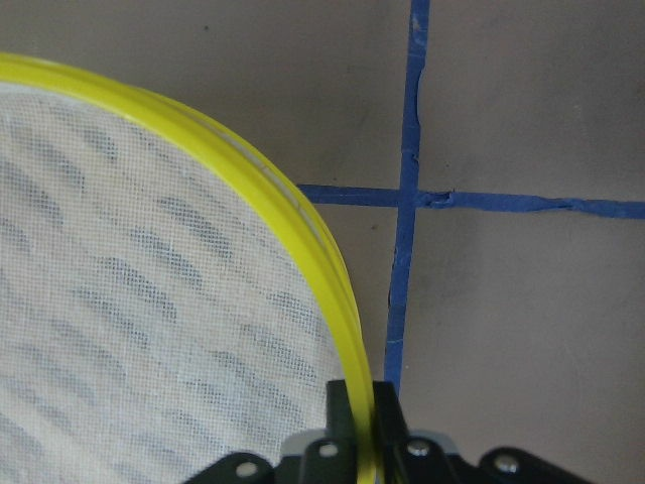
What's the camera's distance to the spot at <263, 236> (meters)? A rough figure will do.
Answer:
0.15 m
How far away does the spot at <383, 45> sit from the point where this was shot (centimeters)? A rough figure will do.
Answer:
25 cm
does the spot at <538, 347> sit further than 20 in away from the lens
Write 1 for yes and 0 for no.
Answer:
0
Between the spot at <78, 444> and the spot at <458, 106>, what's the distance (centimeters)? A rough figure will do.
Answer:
23 cm
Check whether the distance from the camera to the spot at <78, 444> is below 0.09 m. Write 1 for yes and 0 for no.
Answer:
0
